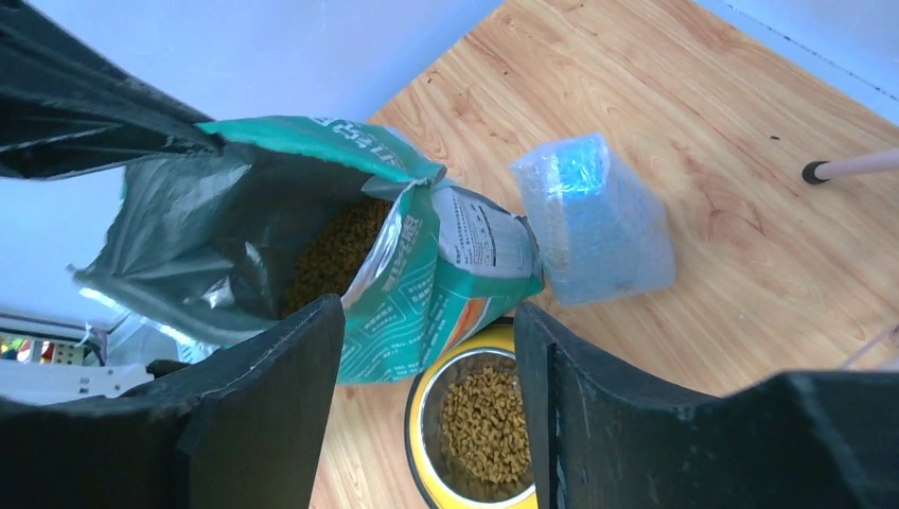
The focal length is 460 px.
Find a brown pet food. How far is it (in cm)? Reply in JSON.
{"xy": [485, 432], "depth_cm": 43.4}
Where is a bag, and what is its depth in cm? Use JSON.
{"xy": [235, 220], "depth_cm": 26.2}
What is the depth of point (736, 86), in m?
0.46
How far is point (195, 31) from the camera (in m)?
0.53
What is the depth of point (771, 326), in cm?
38.2
